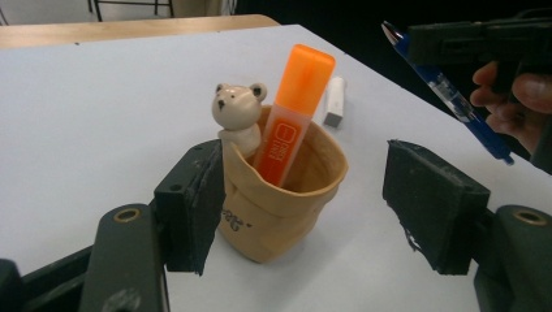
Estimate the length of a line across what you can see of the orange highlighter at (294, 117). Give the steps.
Actual span: about 2.4 cm
Edge pixels: (272, 108), (308, 123)
Apparent span = sqrt((308 - 272)^2 + (123 - 108)^2) = 39 px
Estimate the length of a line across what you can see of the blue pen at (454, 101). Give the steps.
Actual span: about 14.9 cm
Edge pixels: (383, 22), (511, 164)
Apparent span = sqrt((511 - 383)^2 + (164 - 22)^2) = 191 px
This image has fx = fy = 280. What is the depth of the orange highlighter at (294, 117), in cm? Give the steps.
Depth = focal length * actual span / apparent span = 280 * 2.4 / 39 = 17.2 cm
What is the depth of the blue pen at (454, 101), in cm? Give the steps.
Depth = focal length * actual span / apparent span = 280 * 14.9 / 191 = 21.8 cm
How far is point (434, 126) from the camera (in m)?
0.40
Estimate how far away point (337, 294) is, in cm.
18.9
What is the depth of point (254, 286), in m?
0.18
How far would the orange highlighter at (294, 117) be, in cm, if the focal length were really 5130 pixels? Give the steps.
Depth = focal length * actual span / apparent span = 5130 * 2.4 / 39 = 315.7 cm
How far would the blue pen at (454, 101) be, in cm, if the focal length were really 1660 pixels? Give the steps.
Depth = focal length * actual span / apparent span = 1660 * 14.9 / 191 = 129.5 cm
